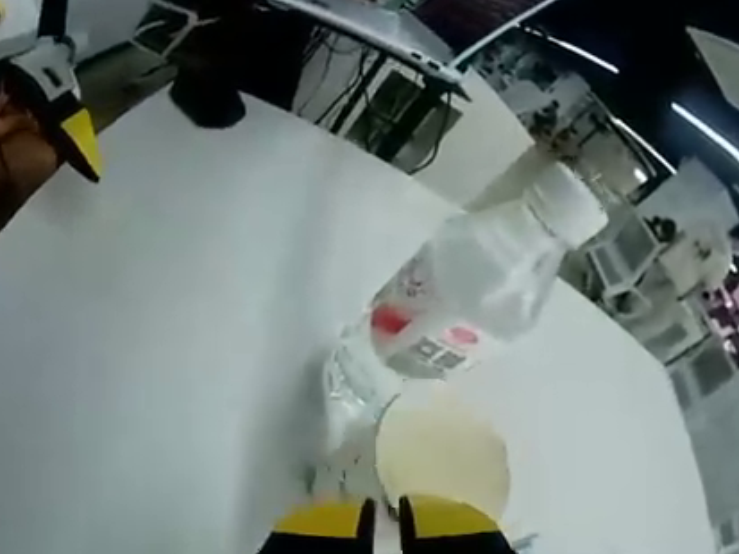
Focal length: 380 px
The width across the bottle works out to 0.057 metres.
Of the laptop near 435,36 and the bottle, the camera is closer to the bottle.
